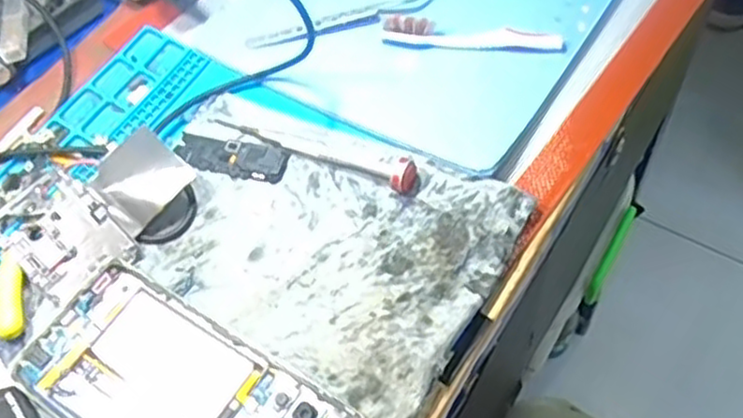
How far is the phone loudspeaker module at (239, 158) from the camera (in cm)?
40.4
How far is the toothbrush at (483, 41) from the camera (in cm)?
43.0
